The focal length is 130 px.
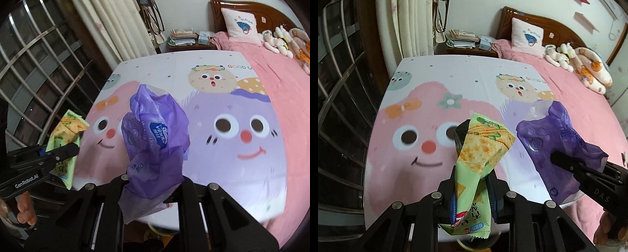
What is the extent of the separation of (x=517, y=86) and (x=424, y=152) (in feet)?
1.37

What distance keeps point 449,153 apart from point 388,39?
0.64 meters

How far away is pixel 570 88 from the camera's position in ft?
3.07

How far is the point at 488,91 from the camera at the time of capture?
0.43m

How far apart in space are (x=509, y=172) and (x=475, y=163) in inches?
8.76

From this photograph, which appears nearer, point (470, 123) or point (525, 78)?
point (470, 123)

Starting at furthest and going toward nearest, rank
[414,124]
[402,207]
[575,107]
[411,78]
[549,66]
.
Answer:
[549,66], [575,107], [411,78], [414,124], [402,207]

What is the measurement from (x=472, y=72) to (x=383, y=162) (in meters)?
0.43

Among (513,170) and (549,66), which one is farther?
(549,66)

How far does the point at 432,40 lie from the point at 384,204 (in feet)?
3.35

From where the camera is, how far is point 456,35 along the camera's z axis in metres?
0.99

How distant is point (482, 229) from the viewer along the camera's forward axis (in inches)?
3.10

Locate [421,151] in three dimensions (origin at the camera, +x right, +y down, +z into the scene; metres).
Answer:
(-0.119, 0.058, 0.284)

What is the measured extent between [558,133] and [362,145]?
31.59 inches

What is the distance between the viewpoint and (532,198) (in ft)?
0.83

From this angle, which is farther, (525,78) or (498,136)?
(525,78)

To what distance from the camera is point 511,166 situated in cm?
29.5

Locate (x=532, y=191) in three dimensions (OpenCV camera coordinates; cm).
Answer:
(14.5, 15.5, 26.4)

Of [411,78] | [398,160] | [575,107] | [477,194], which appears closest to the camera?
[477,194]

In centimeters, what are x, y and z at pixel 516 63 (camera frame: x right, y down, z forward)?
(22.5, -33.4, 61.7)

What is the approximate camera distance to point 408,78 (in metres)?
0.43

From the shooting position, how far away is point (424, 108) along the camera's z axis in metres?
0.35

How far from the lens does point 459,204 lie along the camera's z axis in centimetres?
7.6
